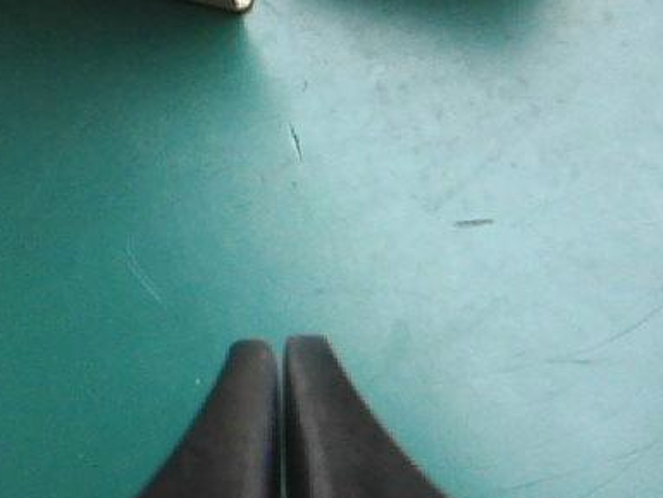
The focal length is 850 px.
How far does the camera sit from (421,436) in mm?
209

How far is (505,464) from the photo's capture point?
8.15 inches

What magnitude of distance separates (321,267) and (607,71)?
0.09 meters

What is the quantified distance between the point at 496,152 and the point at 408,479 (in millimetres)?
150

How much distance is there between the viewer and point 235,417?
9.5 cm

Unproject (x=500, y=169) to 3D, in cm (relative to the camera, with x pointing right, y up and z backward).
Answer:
(4.3, 2.0, -22.0)

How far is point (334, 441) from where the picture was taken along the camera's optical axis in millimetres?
90

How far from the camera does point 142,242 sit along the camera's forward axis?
224mm

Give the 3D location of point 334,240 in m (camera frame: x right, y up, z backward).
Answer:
(0.001, 0.002, -0.220)

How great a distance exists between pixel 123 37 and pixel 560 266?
13.3 cm

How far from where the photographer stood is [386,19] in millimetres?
230

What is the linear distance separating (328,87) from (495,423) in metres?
0.10

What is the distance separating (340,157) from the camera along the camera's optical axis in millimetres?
224

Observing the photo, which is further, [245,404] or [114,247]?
[114,247]

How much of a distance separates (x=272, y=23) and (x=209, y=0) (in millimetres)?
19

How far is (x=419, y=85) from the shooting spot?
0.23m

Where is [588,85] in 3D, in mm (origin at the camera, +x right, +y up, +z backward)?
(66, 42, -223)

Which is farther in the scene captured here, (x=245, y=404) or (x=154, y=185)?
(x=154, y=185)

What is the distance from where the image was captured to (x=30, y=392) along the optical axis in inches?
8.59

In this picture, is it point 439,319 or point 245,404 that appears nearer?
point 245,404

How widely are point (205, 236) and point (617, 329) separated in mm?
103
